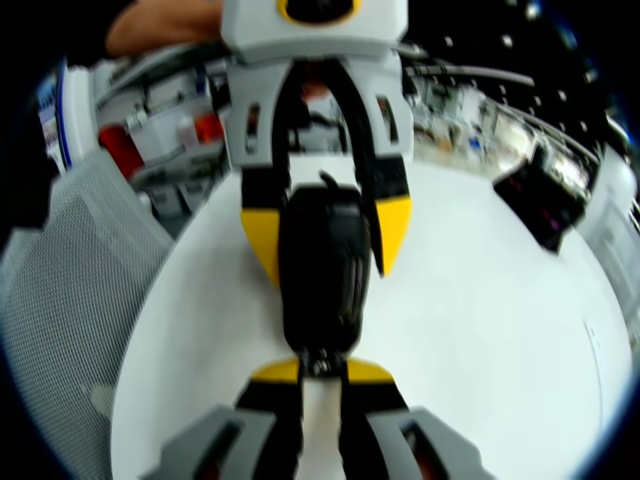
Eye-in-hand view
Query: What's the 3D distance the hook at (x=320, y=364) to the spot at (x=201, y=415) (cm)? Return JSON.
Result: {"answer_cm": 8.8}
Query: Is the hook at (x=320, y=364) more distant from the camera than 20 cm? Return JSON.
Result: {"answer": false}
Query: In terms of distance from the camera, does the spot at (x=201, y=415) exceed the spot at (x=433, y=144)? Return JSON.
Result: {"answer": false}
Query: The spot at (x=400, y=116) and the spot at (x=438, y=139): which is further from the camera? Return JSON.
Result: {"answer": "spot at (x=438, y=139)"}
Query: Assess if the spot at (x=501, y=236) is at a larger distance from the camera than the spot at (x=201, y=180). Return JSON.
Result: {"answer": false}
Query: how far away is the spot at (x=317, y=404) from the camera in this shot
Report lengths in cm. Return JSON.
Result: {"answer_cm": 10.4}
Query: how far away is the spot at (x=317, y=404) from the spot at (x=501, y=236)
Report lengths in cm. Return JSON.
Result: {"answer_cm": 32.4}
